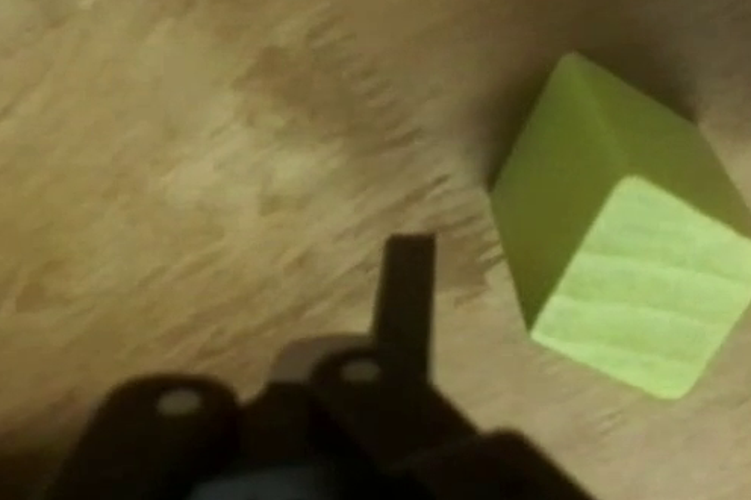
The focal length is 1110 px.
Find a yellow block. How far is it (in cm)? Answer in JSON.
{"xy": [653, 288], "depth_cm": 14.8}
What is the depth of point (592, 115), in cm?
15.3
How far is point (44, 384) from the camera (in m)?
0.188
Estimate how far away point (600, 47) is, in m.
0.168
